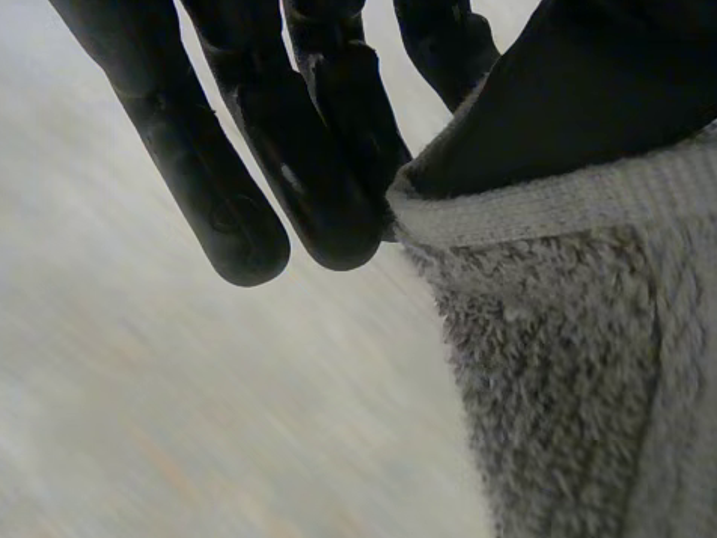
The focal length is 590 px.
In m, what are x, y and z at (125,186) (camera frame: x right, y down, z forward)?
(-0.311, -0.111, 0.821)

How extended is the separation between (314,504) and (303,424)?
9.1 centimetres

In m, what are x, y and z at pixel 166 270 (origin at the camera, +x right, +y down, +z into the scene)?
(-0.244, 0.002, 0.779)

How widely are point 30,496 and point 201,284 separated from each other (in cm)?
30.9

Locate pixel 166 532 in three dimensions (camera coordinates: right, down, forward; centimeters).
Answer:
(-21.7, 30.0, 68.3)

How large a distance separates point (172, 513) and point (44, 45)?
682 millimetres

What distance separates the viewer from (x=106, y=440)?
0.721m

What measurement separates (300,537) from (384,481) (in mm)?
112

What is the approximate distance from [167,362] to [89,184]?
27.5cm

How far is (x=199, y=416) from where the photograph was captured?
2.362ft

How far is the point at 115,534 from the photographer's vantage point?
0.688 m

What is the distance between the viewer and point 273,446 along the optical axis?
27.60 inches

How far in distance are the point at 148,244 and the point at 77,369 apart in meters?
0.176

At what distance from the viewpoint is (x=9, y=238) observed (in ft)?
2.660

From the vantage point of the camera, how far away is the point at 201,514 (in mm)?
684

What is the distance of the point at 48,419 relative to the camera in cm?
73.4

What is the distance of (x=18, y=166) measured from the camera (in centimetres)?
84.3

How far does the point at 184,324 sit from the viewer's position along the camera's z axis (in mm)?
756
